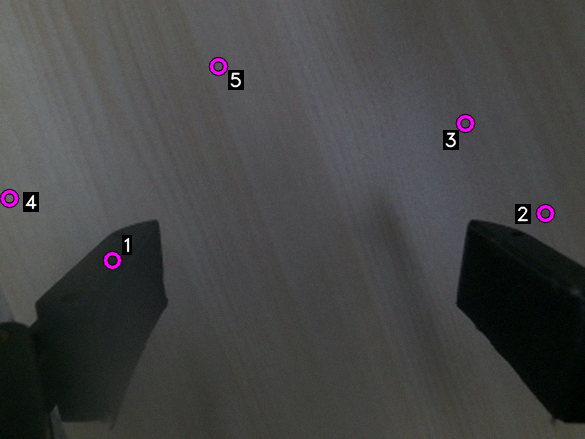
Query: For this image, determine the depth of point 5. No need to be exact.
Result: Around 14 centimetres.
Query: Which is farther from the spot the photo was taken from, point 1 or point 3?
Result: It's point 3.
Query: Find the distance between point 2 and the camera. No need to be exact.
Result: Around 14 centimetres.
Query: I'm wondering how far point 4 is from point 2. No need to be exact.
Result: It's about 20 centimetres.
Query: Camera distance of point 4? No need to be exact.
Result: Looks like 15 centimetres.
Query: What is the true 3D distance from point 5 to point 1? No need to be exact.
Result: About 9 centimetres.
